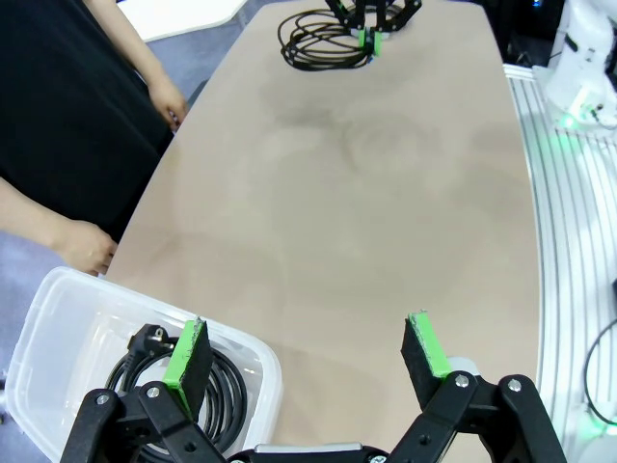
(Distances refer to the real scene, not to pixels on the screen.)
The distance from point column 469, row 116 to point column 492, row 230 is 21.1 cm.
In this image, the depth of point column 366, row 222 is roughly 43.9 cm.
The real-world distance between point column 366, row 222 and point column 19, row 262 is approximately 239.5 cm.
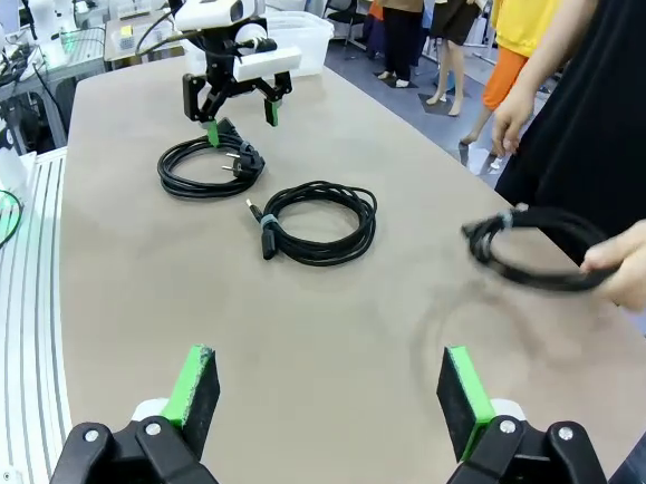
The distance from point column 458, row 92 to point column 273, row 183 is 285.7 cm.
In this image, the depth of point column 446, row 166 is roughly 61.2 cm.
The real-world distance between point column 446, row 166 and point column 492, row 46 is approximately 487.8 cm.
